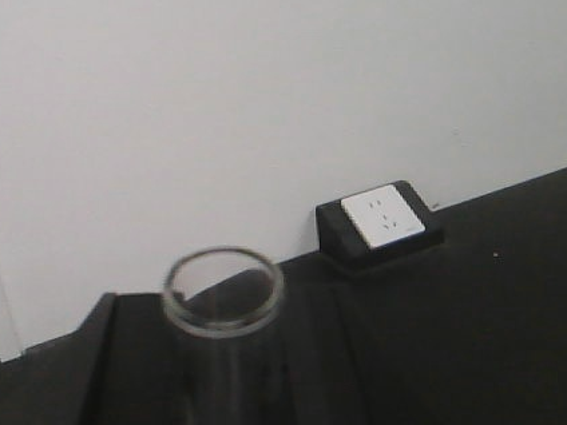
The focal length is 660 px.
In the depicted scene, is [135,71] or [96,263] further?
[96,263]

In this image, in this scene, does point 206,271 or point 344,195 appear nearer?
point 206,271

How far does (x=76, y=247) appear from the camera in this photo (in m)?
0.781

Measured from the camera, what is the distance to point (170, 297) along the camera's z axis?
0.098 metres

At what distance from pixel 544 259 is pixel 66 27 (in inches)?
25.12

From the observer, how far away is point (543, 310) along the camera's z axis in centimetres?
77.0

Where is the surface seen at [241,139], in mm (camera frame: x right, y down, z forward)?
(-53, -93, 836)

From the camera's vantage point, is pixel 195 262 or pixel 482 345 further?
pixel 482 345

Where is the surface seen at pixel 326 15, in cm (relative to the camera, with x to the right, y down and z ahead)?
(5.5, -24.9, 83.3)

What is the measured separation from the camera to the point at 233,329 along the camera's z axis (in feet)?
0.302

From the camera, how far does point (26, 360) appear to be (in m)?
0.770

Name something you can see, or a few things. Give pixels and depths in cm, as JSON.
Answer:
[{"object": "test tube", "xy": [213, 393], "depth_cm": 9.4}, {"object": "wall socket", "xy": [384, 218], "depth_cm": 90.9}]

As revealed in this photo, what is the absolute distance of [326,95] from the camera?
871mm

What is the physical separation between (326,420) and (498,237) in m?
0.889

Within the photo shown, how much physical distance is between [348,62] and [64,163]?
0.387 m

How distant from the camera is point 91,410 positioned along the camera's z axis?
8.5cm

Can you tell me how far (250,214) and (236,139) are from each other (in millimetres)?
107

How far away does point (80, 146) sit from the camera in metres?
0.744
